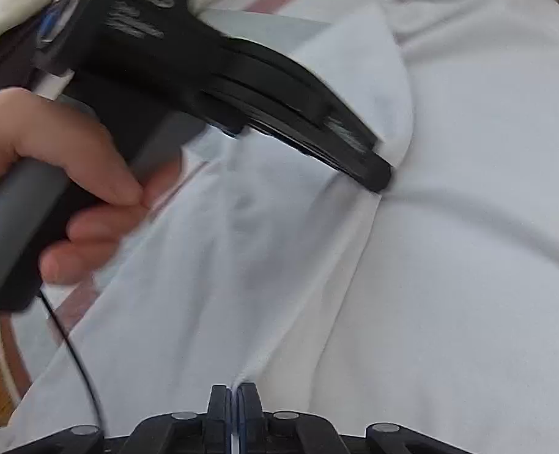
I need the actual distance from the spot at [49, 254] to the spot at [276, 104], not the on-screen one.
11.0 cm
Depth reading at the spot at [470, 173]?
23.8 cm
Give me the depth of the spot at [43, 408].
25.9 cm
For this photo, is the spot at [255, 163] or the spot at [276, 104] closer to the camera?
the spot at [276, 104]
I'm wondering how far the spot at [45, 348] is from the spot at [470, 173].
31.3 cm
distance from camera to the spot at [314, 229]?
25.6 cm
